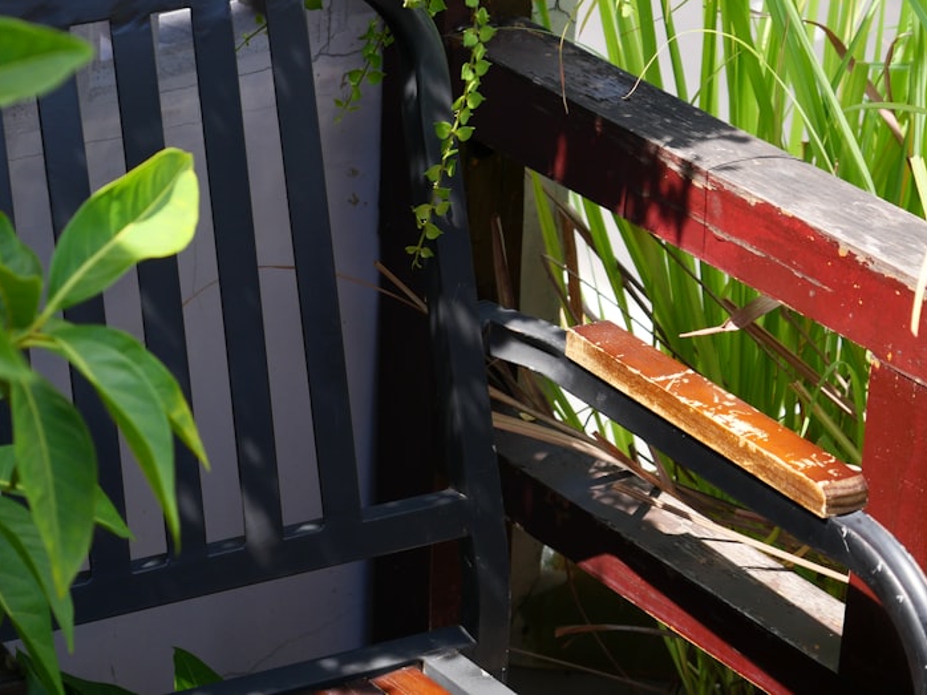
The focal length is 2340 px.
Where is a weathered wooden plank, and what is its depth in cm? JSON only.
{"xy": [717, 420], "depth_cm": 161.9}
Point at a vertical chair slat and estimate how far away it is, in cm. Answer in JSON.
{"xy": [237, 265], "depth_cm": 166.3}
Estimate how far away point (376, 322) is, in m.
2.185
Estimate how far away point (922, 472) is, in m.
1.624
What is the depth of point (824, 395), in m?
1.970
